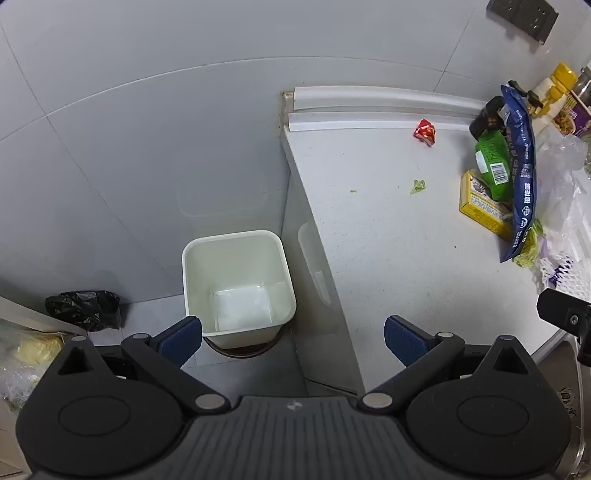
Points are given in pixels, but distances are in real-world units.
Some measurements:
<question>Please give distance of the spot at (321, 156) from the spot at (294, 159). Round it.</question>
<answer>4 cm</answer>
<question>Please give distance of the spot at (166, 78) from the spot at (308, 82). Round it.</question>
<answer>18 cm</answer>
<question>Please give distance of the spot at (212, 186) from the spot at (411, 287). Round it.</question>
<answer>35 cm</answer>
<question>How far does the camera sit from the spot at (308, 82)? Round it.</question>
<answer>32 cm</answer>
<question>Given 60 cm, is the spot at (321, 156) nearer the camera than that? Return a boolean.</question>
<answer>True</answer>
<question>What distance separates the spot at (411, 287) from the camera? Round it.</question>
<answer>29 cm</answer>
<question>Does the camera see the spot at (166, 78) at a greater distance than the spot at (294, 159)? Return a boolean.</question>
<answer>False</answer>
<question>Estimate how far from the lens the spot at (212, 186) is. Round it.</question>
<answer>46 cm</answer>
